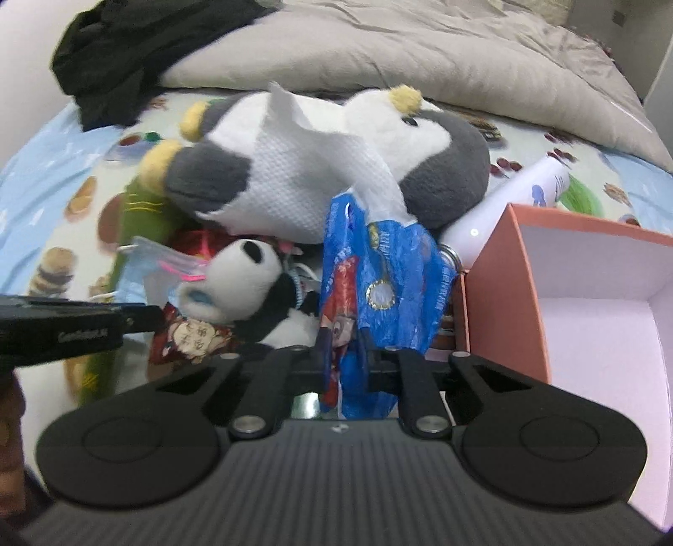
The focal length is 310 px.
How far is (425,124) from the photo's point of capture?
0.793 ft

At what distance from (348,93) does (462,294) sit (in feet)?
1.149

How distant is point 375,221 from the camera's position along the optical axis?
16.5 cm

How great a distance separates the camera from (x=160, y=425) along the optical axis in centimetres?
4.9

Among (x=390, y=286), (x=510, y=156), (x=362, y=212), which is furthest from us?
(x=510, y=156)

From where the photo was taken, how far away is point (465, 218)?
26.1 cm

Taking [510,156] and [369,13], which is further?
[369,13]

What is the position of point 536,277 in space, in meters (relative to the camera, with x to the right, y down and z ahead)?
(0.174, 0.016, 0.241)

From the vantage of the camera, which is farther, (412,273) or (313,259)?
(313,259)

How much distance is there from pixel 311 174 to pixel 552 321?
0.266 m

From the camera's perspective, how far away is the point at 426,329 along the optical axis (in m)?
0.154

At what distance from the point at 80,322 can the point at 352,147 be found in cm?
18.5

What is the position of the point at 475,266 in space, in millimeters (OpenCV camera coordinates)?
(105, 5, 230)

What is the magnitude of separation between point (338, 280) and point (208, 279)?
0.109m

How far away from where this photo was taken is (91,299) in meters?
0.259

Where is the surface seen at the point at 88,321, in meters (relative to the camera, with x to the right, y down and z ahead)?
(-0.114, 0.027, 0.104)

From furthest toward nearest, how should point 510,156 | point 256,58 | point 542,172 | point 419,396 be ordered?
point 256,58
point 510,156
point 542,172
point 419,396

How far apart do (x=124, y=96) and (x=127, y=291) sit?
0.416 metres

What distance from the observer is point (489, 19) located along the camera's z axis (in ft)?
1.946

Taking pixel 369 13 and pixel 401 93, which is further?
pixel 369 13

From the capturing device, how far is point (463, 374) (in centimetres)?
7.7

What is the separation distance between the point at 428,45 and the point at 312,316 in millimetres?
463

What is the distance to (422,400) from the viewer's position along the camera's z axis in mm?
65
